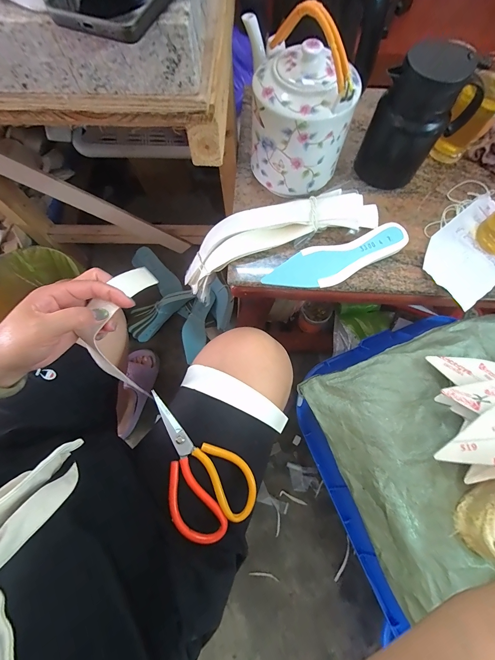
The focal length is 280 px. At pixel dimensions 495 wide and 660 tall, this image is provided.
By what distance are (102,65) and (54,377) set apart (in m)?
0.40

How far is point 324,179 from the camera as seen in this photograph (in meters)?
0.48

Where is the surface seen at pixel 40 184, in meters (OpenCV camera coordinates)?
(-0.450, -0.317, 0.609)

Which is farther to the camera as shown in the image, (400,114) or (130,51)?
(400,114)

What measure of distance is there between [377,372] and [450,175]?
1.339ft

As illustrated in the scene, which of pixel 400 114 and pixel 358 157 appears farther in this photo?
pixel 358 157

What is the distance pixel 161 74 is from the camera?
256mm

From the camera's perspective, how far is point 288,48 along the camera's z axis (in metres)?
0.40

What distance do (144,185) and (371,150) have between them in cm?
95.8

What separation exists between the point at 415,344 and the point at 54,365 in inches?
24.50

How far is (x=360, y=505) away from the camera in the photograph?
0.47m

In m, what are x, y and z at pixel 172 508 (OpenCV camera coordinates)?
(-0.093, 0.223, 0.348)

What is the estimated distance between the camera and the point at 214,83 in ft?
0.98

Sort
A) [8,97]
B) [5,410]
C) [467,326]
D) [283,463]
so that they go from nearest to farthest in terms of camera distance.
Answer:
[8,97] < [5,410] < [467,326] < [283,463]

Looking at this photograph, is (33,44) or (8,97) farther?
(8,97)

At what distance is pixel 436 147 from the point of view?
21.52 inches

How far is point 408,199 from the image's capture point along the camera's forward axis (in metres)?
0.52

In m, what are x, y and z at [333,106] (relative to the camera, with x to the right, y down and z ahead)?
(0.115, -0.298, 0.372)

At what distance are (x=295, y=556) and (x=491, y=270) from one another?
803mm

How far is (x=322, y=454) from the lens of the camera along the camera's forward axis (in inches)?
22.88

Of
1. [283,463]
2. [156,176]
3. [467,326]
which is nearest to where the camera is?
[467,326]

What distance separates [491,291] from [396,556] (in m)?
0.44

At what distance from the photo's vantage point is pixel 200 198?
48.91 inches
